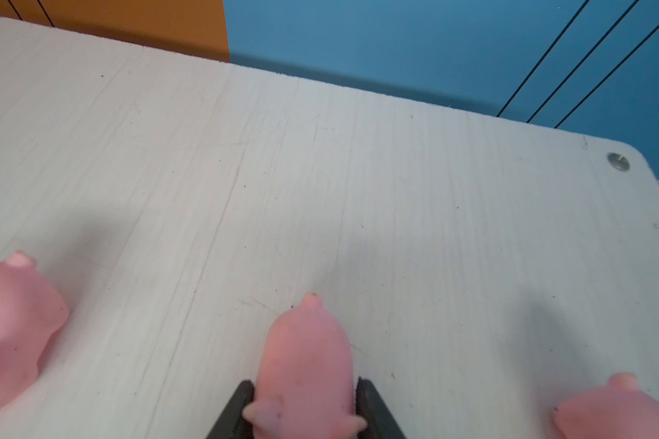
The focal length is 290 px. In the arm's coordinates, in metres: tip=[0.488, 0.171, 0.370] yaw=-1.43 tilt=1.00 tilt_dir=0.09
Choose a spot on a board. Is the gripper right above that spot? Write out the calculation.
Board: at (304, 160)
Going straight down, the gripper lands at: (301, 394)
Error right in the image ≈ 0.002 m
Error up in the image ≈ 0.103 m
Image right, in the arm's axes = (cos(yaw), sin(yaw)) = (cos(-1.43), sin(-1.43)) = (0.140, -0.990)
Image up, in the arm's axes = (-sin(yaw), cos(yaw)) = (0.990, 0.140)
Move = error right × image right + error up × image up = 0.002 × (0.140, -0.990) + 0.103 × (0.990, 0.140) = (0.102, 0.012) m
New position = tip + move = (0.488, 0.171) + (0.102, 0.012) = (0.590, 0.183) m
Length of the move = √(0.102² + 0.012²) = 0.103 m
Lined up (within 0.02 m)? 0.103 ≥ 0.02, so no
